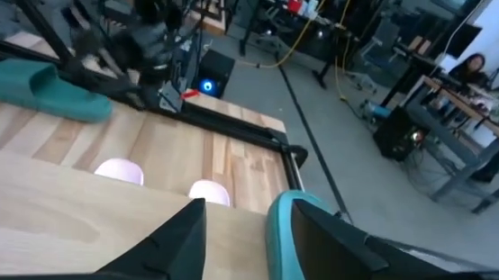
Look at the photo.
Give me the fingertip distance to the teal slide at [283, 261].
163 millimeters

